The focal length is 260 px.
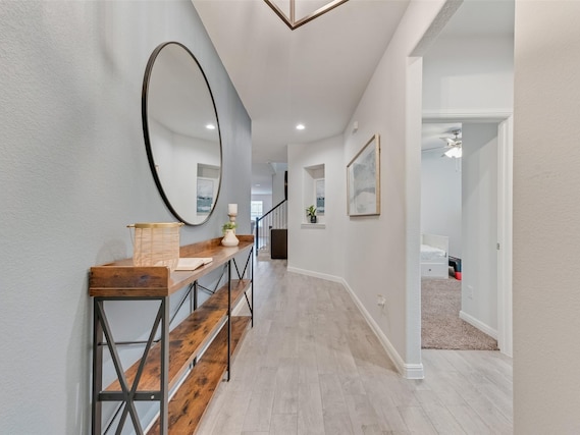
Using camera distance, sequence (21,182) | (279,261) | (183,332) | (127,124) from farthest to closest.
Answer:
(279,261)
(183,332)
(127,124)
(21,182)

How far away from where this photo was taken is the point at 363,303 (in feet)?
9.82

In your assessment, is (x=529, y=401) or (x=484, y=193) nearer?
(x=529, y=401)

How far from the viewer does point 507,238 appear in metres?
2.13

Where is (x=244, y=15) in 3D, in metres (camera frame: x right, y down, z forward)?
(-0.32, -1.44, 1.85)

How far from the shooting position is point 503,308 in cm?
212

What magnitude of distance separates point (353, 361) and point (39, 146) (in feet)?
7.12

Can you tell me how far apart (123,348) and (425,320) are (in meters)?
2.77

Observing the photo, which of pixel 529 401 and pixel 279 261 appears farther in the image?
pixel 279 261

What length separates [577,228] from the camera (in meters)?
0.62

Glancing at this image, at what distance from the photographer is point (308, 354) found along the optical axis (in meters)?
2.10

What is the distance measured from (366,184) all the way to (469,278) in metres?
1.45

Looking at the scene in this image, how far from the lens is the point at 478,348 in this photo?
84.2 inches

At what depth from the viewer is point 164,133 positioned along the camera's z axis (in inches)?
55.9

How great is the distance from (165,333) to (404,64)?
2143 mm

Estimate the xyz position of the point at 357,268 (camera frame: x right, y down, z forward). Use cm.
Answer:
(90, 67, 337)

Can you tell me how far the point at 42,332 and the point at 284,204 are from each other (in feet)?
23.2

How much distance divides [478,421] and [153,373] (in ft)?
5.56

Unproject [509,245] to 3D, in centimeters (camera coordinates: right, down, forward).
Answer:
(187, 23, 211)

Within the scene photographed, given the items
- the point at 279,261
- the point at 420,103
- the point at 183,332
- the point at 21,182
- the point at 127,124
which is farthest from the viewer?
the point at 279,261

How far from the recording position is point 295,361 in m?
2.00

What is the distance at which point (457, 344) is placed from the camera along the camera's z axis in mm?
2201

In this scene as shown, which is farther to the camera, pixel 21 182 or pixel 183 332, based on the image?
pixel 183 332
